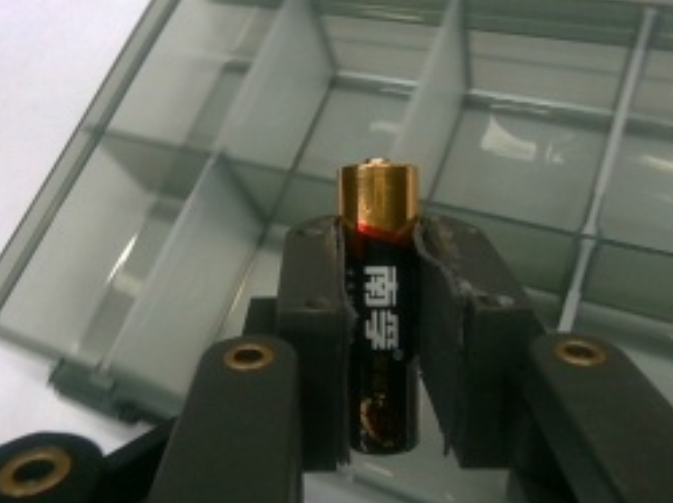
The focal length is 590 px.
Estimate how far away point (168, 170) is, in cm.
17.9
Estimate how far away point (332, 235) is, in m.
0.093
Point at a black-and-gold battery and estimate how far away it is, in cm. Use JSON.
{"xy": [378, 184], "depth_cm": 8.9}
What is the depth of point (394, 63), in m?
0.206
